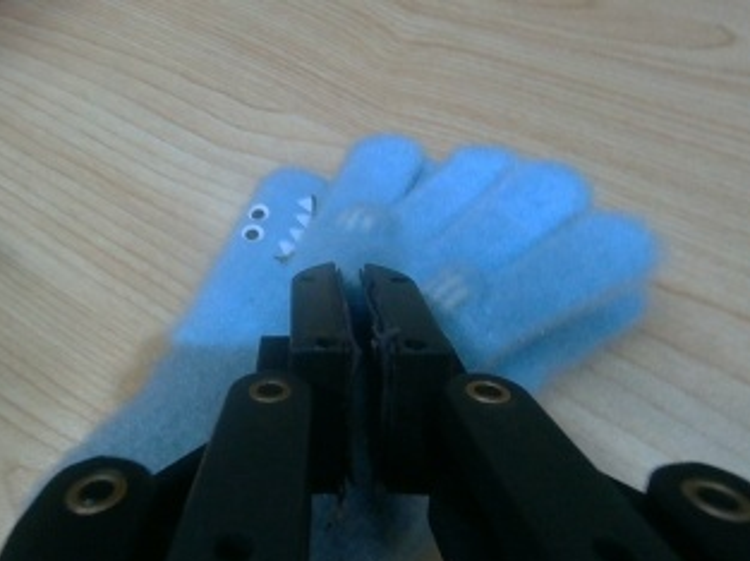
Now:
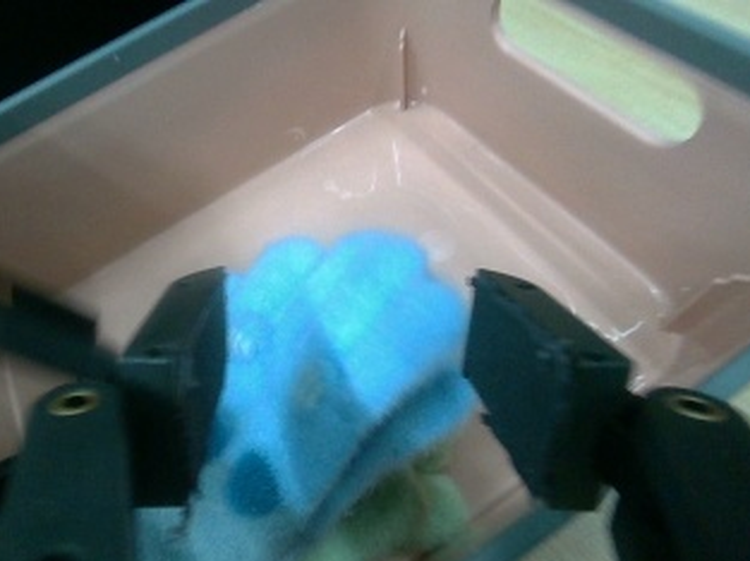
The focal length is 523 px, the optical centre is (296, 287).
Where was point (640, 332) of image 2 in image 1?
out of view
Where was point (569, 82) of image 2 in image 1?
out of view
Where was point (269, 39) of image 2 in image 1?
out of view
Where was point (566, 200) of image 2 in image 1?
out of view
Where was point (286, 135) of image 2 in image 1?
out of view
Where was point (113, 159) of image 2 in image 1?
out of view
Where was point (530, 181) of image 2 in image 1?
out of view
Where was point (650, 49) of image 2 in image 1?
out of view
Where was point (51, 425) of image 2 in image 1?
on the gripper
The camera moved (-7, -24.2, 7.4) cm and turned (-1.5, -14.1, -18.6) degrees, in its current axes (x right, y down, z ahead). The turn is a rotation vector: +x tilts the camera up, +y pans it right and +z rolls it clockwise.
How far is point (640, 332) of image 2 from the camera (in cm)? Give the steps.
Same point in image 1: out of view, so can't triangulate
Depth ≈ 18.5 cm
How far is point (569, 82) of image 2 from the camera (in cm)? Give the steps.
Same point in image 1: out of view, so can't triangulate
Depth ≈ 18.3 cm
